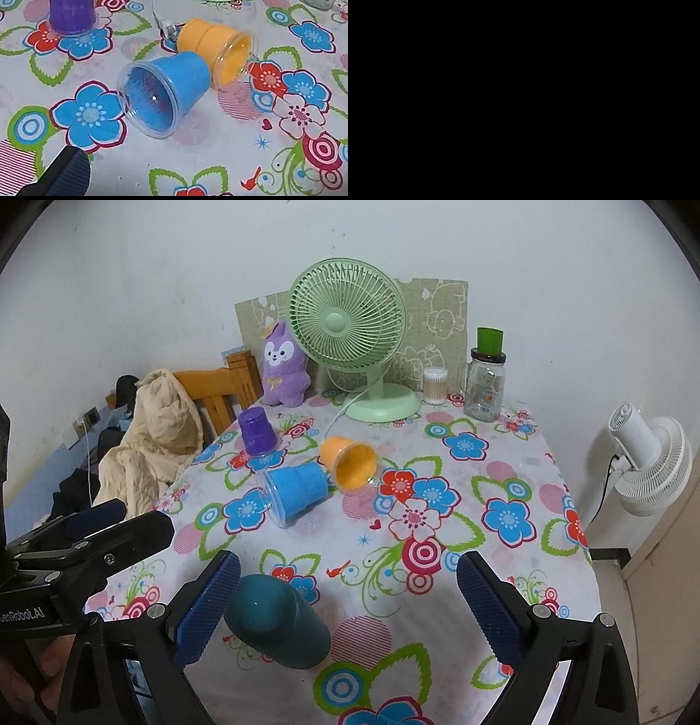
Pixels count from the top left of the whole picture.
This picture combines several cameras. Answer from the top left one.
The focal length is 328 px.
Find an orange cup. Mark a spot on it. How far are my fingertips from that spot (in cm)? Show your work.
Where the fingertips would meet: pixel (219, 141), depth: about 13.1 cm
Orange cup: pixel (217, 48), depth: about 36.1 cm
Forward = object depth - fingertip depth = 36.1 - 13.1 = 23.0 cm
Right of the fingertips: about -0.2 cm
Down from the fingertips: about -4.3 cm
Total distance = sqrt(forward^2 + right^2 + down^2) = sqrt(23.0^2 + (-0.2)^2 + (-4.3)^2) = 23.4 cm
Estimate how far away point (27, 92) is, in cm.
31.7
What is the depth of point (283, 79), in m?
0.437
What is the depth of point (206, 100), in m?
0.375
